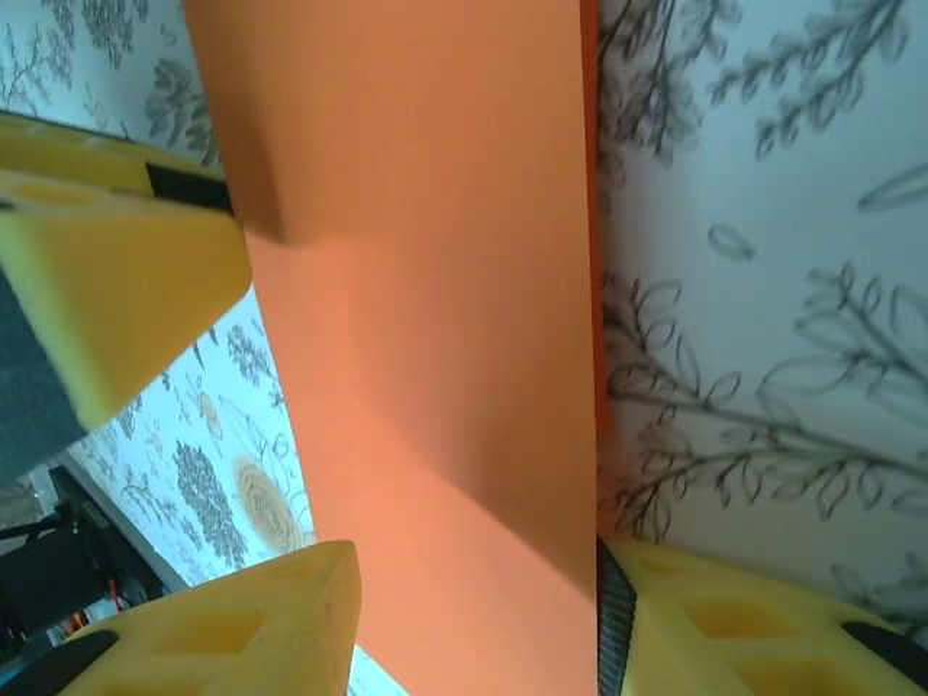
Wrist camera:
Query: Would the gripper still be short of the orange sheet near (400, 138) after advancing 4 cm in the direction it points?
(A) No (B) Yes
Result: (A)
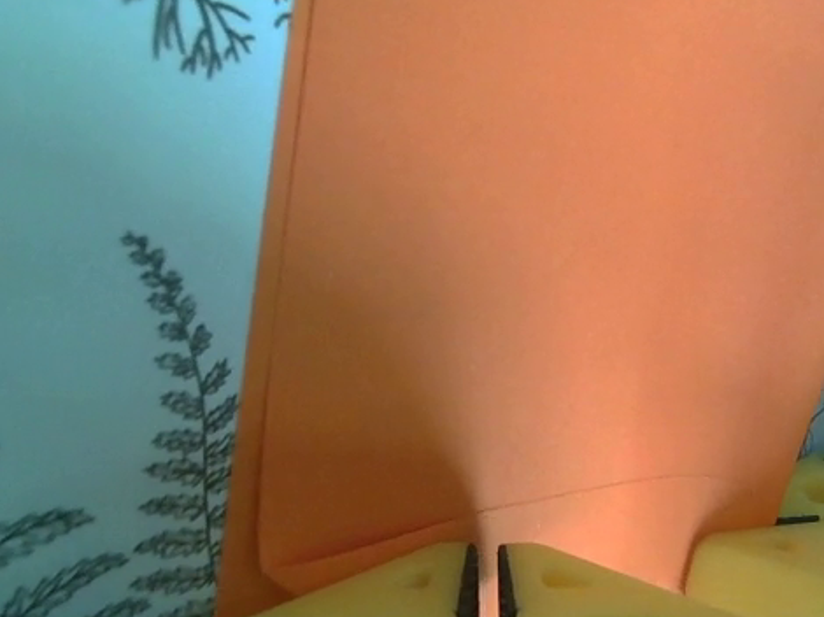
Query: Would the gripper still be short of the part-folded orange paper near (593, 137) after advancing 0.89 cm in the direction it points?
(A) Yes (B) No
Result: (A)
